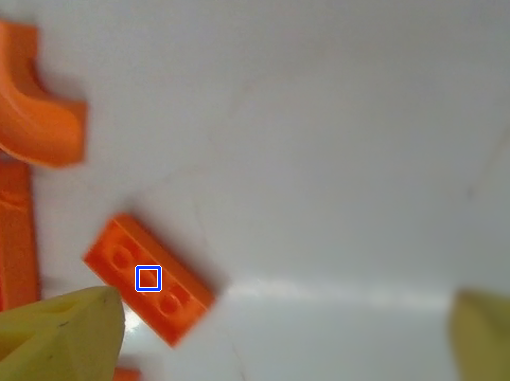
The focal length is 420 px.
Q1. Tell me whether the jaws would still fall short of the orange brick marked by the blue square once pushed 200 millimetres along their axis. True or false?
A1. false

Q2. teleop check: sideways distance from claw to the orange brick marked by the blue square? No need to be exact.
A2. 65 millimetres left, more or less.

